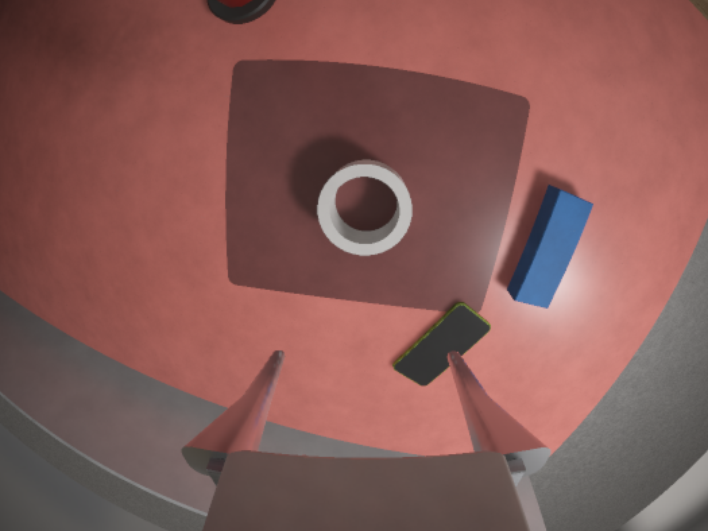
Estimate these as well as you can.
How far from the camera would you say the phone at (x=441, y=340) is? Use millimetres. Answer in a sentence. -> In camera coordinates, the phone at (x=441, y=340) has a depth of 467 millimetres.
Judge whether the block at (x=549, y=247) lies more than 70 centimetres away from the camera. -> no
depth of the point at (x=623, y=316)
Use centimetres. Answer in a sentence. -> The point at (x=623, y=316) appears at a camera distance of 44.1 centimetres.
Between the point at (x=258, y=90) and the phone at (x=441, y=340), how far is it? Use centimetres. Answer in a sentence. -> The actual distance between the phone at (x=441, y=340) and the point at (x=258, y=90) is close to 41.5 centimetres.
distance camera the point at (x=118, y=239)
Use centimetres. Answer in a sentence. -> The camera is separated from the point at (x=118, y=239) by 44.9 centimetres.
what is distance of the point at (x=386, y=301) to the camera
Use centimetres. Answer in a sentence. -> Looking through the camera, the point at (x=386, y=301) is about 45.6 centimetres away.
